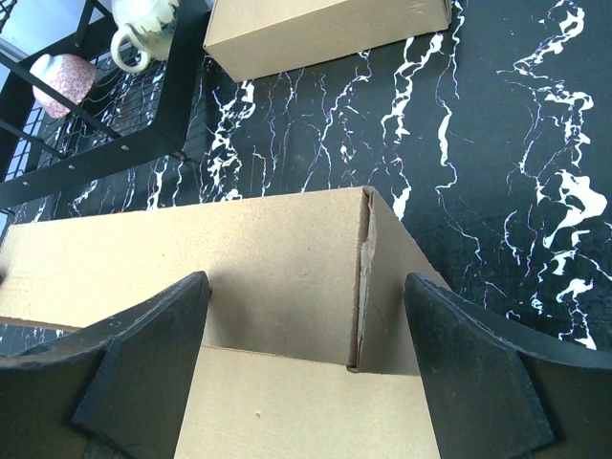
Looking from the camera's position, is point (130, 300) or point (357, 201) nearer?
point (357, 201)

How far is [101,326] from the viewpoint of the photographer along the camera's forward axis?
9.3 cm

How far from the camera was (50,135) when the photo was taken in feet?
2.259

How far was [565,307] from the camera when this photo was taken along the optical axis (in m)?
0.239

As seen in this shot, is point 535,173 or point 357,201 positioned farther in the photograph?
point 535,173

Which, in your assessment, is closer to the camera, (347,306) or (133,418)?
(133,418)

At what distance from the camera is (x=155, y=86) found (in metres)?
0.565

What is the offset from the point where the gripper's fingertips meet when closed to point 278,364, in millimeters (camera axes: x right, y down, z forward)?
(-25, 93, 171)

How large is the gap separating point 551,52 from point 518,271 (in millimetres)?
181

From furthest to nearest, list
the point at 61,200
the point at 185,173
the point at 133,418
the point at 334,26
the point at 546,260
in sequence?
1. the point at 61,200
2. the point at 185,173
3. the point at 334,26
4. the point at 546,260
5. the point at 133,418

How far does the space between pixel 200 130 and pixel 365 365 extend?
1.411 feet

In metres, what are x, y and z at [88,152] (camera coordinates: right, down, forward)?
(-0.269, -0.098, 0.450)

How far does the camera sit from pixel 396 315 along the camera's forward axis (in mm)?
143

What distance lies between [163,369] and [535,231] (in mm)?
257

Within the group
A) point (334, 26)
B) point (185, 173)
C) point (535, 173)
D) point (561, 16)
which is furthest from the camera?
point (185, 173)

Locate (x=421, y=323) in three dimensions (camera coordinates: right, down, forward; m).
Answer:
(0.039, 0.031, 0.129)

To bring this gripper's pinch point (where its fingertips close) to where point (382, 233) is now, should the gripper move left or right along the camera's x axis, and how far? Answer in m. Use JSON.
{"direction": "right", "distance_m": 0.027}

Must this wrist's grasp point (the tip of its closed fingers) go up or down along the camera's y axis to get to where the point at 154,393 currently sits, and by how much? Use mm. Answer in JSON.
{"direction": "down", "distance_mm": 22}

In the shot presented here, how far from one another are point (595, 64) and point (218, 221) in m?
0.303

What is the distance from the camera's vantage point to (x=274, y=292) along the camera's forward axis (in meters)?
0.132

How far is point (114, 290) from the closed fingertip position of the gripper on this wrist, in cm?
9.3

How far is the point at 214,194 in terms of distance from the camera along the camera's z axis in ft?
1.406

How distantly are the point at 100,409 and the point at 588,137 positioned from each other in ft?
1.059

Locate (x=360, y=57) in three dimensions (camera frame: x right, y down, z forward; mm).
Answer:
(52, -183, 388)

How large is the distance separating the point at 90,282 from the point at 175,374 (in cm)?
10.1

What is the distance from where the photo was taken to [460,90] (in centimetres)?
32.2

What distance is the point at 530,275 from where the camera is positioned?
0.834ft
